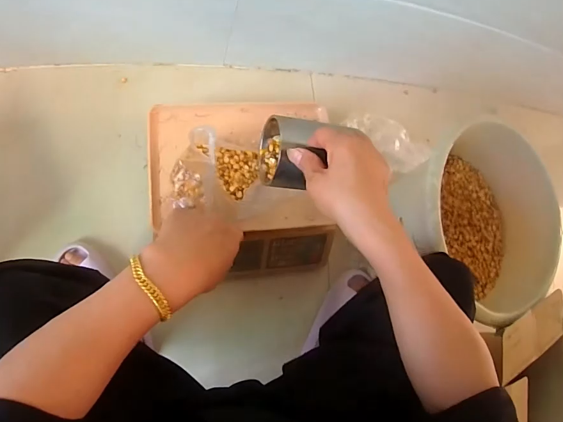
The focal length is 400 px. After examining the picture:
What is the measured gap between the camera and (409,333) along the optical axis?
1.134 feet

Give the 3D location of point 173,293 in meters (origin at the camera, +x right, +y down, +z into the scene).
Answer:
(-0.082, 0.065, 0.296)

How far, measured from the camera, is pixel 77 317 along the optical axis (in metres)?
0.260

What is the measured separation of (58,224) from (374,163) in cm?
61.3

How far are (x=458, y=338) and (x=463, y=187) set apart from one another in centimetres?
46.7

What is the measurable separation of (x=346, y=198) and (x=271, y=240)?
1.207ft

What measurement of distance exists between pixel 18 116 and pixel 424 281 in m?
0.806

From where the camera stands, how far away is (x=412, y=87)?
0.978 metres

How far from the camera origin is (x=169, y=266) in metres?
0.304

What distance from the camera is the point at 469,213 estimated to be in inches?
28.88

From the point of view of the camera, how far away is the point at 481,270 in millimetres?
692

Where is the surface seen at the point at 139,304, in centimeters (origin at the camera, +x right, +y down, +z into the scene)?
(-10.5, 7.3, 28.1)

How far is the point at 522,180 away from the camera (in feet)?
2.167

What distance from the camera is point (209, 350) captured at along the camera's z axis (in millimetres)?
703

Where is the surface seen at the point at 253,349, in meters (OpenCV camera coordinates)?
(-0.047, 0.267, 0.728)

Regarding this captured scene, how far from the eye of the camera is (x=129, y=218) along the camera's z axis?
73.3 centimetres
